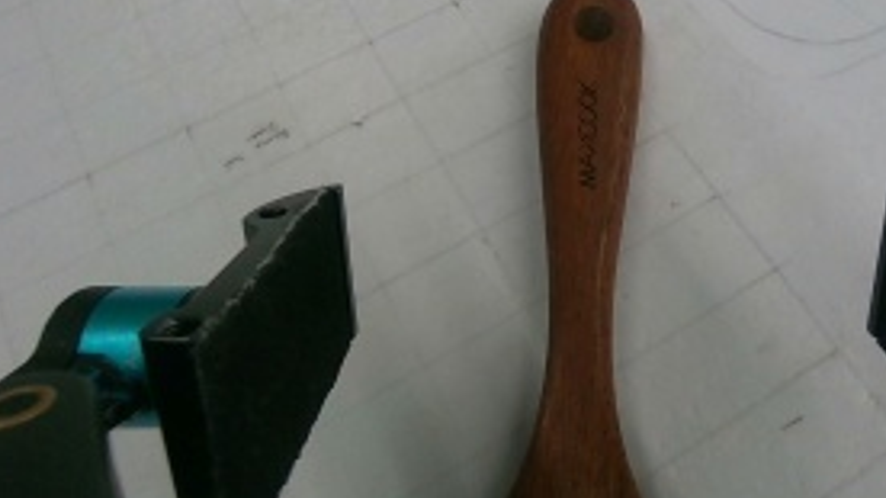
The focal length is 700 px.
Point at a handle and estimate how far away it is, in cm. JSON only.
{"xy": [589, 30], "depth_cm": 15.7}
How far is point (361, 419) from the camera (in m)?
0.133
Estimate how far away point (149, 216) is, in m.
0.153
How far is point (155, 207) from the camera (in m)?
0.154
